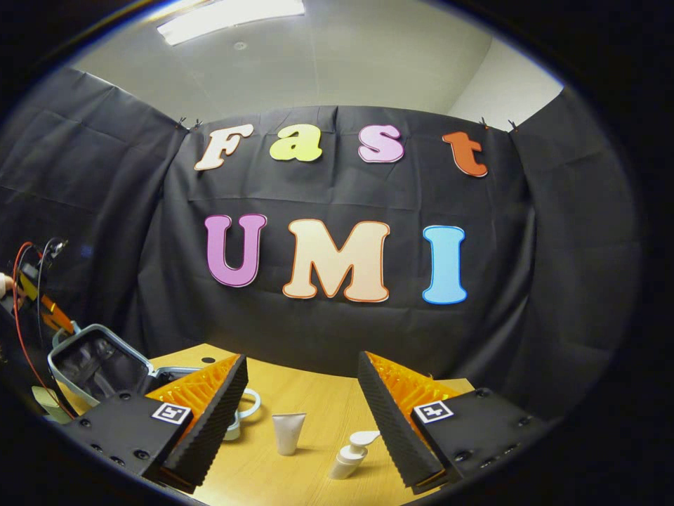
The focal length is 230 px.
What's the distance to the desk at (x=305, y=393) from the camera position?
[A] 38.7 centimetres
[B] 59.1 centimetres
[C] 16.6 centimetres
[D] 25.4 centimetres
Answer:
B
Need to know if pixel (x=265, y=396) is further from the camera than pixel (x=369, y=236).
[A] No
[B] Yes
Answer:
A
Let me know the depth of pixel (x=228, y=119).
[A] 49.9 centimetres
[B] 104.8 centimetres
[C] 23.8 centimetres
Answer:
B
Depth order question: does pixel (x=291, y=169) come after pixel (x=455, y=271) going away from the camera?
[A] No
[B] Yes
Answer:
B
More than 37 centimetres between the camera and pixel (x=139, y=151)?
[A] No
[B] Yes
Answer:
B
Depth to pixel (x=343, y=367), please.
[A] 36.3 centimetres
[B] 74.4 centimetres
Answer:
B
